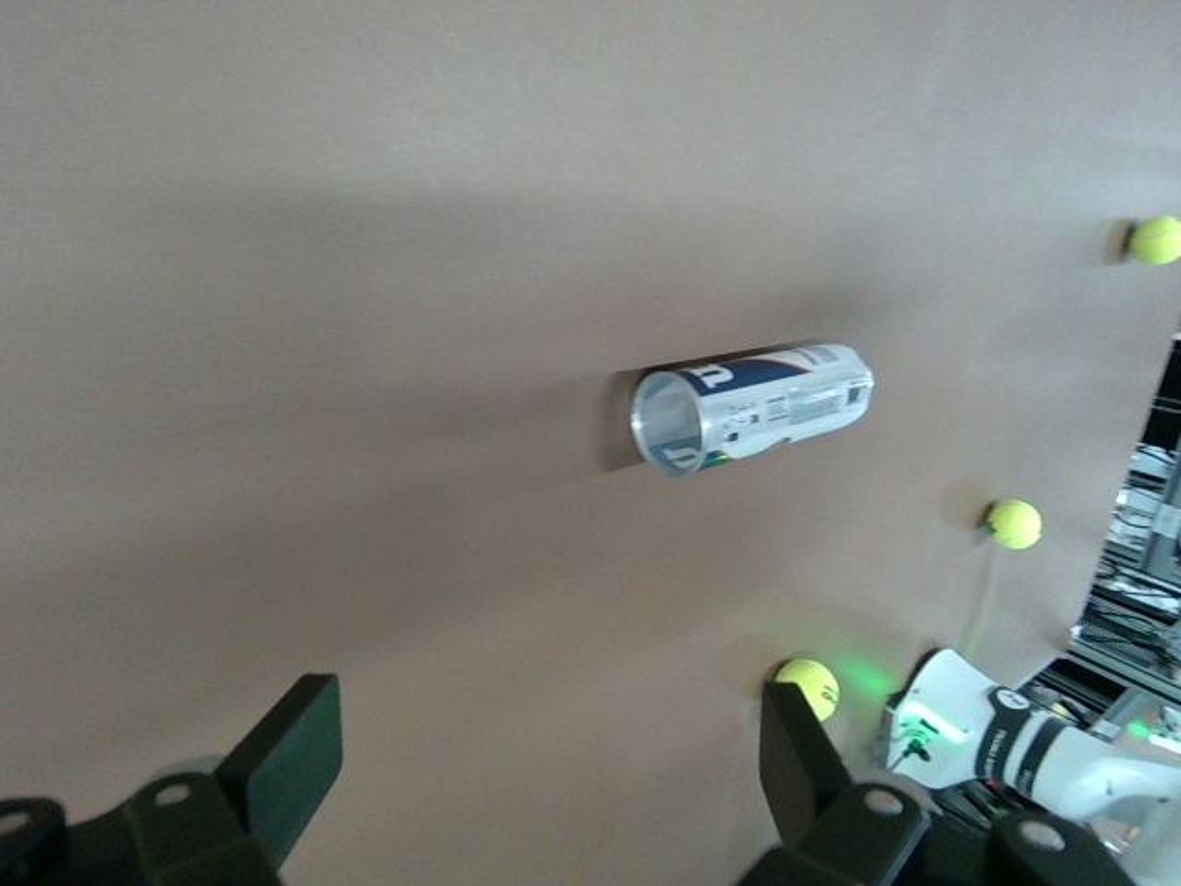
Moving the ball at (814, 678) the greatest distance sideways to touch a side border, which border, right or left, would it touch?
left
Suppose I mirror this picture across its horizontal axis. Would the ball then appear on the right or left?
right
